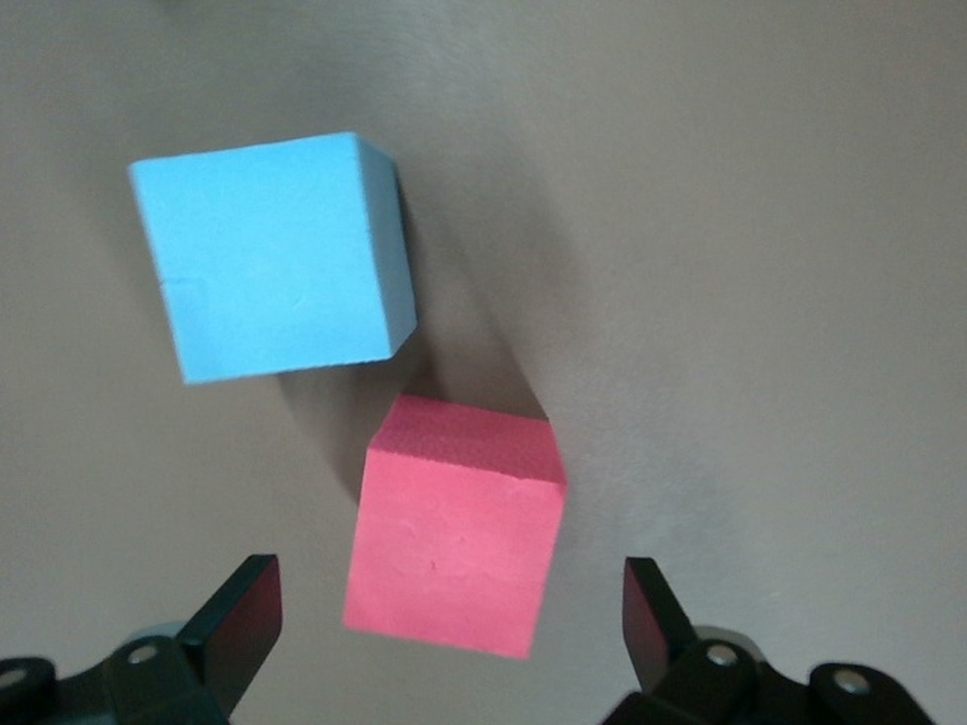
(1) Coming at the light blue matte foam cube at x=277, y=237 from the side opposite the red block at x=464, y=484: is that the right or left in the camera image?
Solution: Left.
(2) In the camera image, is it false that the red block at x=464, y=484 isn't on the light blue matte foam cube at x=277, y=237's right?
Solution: Yes.
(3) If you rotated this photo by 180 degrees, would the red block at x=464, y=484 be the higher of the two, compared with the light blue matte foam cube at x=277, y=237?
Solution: Yes.
